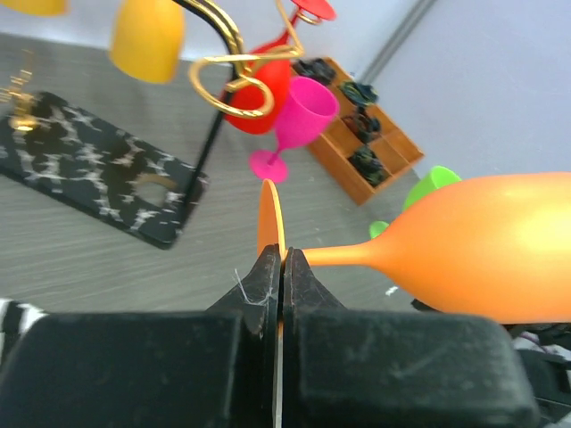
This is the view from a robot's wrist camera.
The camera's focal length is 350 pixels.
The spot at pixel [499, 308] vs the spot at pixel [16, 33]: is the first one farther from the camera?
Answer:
Nope.
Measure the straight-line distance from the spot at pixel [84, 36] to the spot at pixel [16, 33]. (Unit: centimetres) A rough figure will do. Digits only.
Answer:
9
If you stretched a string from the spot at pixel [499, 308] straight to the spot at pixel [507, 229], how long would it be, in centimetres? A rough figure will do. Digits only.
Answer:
4
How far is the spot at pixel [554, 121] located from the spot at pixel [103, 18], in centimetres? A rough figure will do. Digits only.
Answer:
84
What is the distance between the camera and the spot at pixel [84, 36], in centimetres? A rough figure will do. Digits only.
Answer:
59
